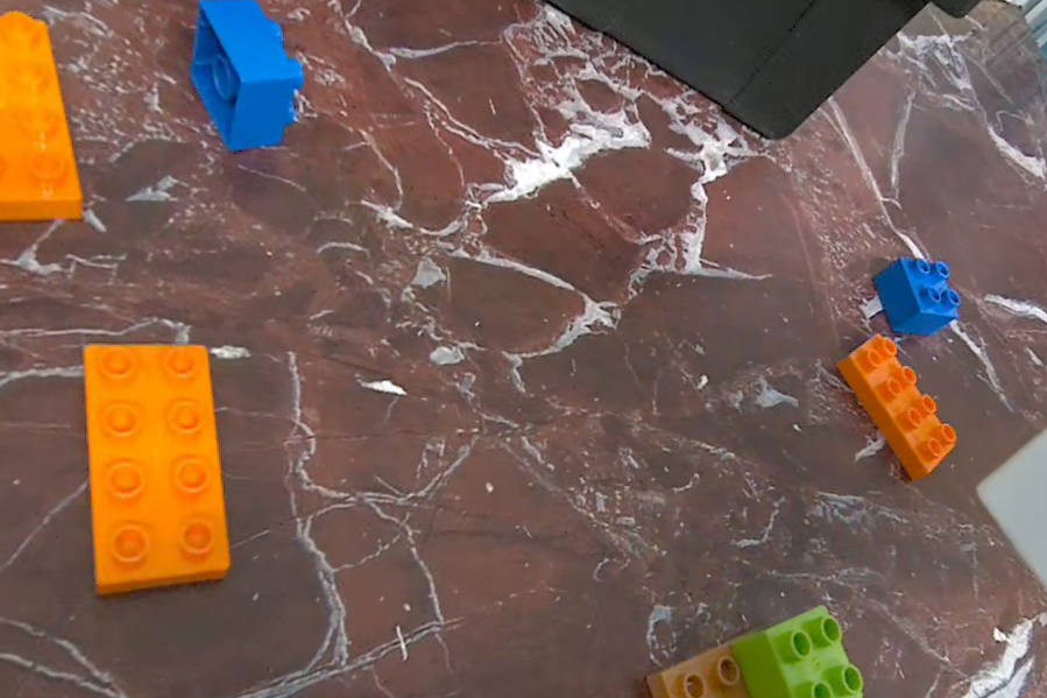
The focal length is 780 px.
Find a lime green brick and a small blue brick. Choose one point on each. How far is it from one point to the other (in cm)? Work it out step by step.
Lime green brick: pixel (799, 674), depth ≈ 26.1 cm
Small blue brick: pixel (247, 82), depth ≈ 24.9 cm
Offset across the image ≈ 25.5 cm
Depth offset = 26.1 - 24.9 = 1.2 cm
Total distance = √(offset across the image² + depth offset²) = √(25.5² + 1.2²) = 25.5 cm
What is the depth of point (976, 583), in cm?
37.0
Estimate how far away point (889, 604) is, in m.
0.336
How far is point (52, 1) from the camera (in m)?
0.263
